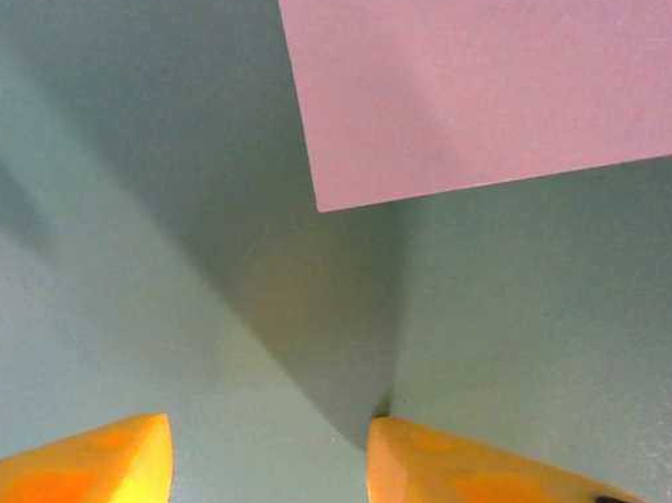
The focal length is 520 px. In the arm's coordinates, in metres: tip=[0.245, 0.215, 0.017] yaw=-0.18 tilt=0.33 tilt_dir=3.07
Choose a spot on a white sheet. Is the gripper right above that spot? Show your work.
White sheet: at (477, 58)
Spot straight below the gripper: (279, 420)
Offset right in the image ≈ 0.023 m
Offset up in the image ≈ 0.066 m
Image right, in the arm's axes = (cos(yaw), sin(yaw)) = (cos(-0.18), sin(-0.18)) = (0.984, -0.179)
Image up, in the arm's axes = (-sin(yaw), cos(yaw)) = (0.179, 0.984)
Move = offset right * image right + offset up * image up = 0.023 * (0.984, -0.179) + 0.066 * (0.179, 0.984) = (0.034, 0.061) m
Target = tip + move = (0.245, 0.215) + (0.034, 0.061) = (0.279, 0.276) m
Distance to move = sqrt(0.034^2 + 0.061^2) = 0.070 m
Lined up (within 0.02 m)? 0.070 >= 0.02, so no
